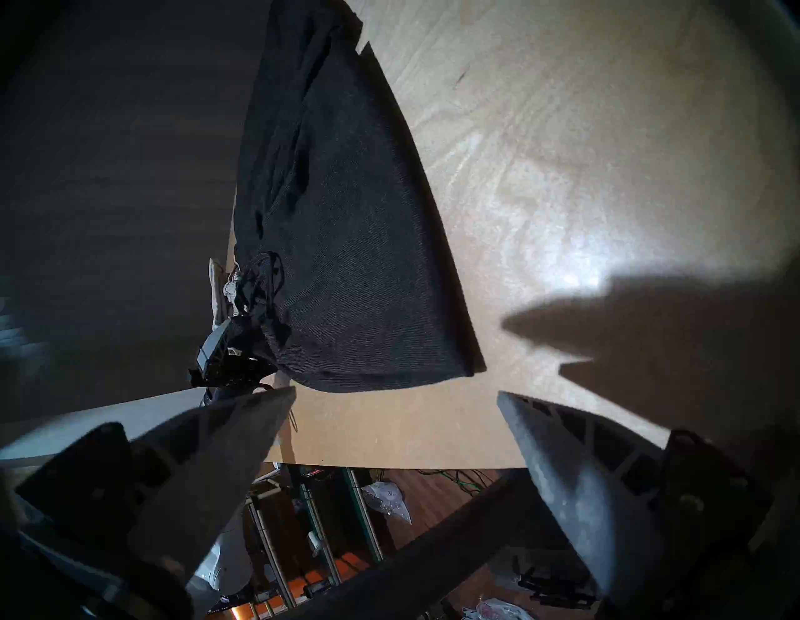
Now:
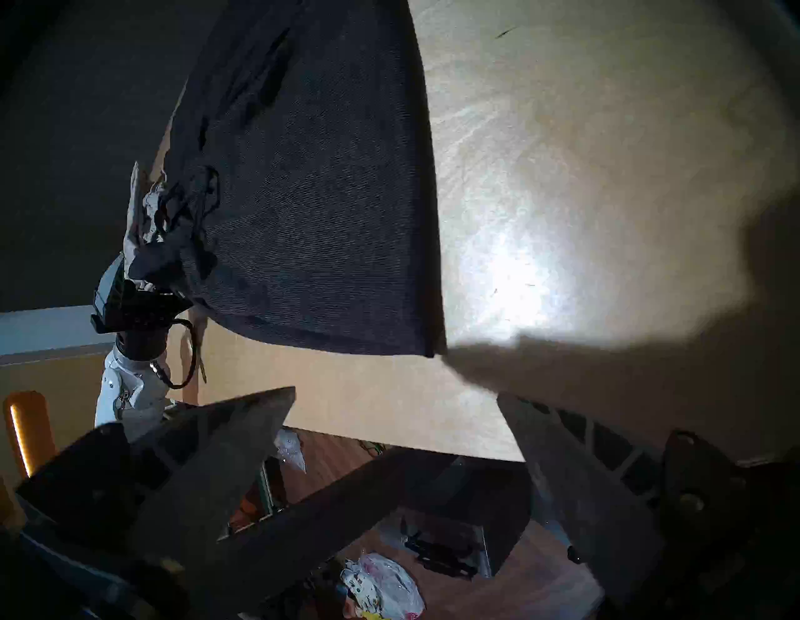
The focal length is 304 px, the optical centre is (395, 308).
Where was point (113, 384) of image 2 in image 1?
hidden
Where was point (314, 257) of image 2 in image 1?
[363, 308]
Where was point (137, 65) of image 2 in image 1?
[188, 173]
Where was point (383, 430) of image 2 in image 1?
[448, 454]
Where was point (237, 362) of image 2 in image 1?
[321, 416]
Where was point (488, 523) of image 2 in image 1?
hidden
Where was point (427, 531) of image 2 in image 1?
[543, 566]
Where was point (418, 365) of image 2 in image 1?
[465, 386]
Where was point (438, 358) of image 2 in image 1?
[478, 376]
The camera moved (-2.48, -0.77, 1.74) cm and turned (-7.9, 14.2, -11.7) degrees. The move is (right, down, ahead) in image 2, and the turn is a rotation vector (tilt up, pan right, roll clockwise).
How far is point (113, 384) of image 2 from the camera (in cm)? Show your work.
Match in image 1: hidden, so can't triangulate
Depth by eye: about 39.9 cm
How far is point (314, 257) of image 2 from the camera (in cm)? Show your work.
Match in image 1: (363, 308)
Lens distortion: small
Corrected for the turn = (363, 308) rotated by (7.9, -14.2, 11.7) degrees = (288, 250)
Shift in x = 288 - 314 = -26 px
Pixels from centre = 288 - 395 = -107 px
Depth = (focal length * move right - pixels from centre * move ahead) / shift = (304 * (-2.48) - (-107) * 1.74) / (-26) = (-753.92 - (-186.18)) / (-26) = -567.74 / (-26) = 21.8 cm
